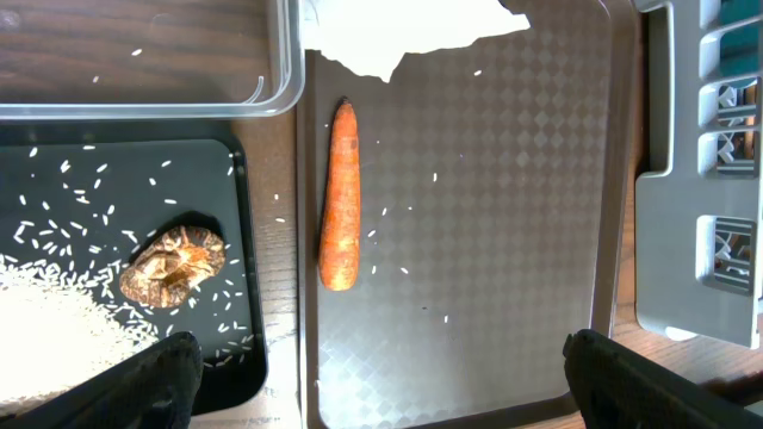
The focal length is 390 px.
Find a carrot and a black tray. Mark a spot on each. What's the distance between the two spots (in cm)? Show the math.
Carrot: pixel (340, 234), depth ≈ 27.6 cm
Black tray: pixel (199, 144), depth ≈ 26.2 cm
Offset across the image ≈ 11.2 cm
Depth offset = 27.6 − 26.2 = 1.4 cm
Distance = √(offset across the image² + depth offset²) = √(11.2² + 1.4²) = 11.3 cm
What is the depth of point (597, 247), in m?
0.38
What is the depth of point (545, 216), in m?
0.35
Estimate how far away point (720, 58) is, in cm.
31.8
